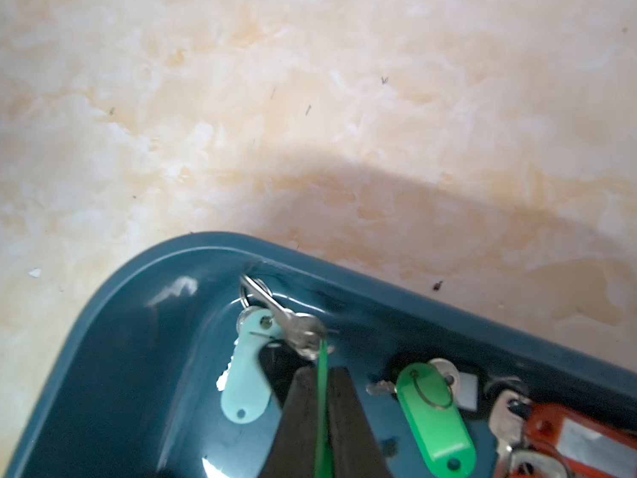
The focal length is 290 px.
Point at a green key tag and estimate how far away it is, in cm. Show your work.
Position in the image: (423, 391)
Edges: (412, 432), (459, 412)
Size in pixels = sqrt((459 - 412)^2 + (432 - 412)^2) = 51 px
Actual size ≈ 2.1 cm
Depth = focal length * actual size / size in pixels = 290 * 2.1 / 51 = 11.9 cm
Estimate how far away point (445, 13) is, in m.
0.176
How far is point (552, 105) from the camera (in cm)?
15.8
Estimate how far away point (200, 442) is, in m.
0.140
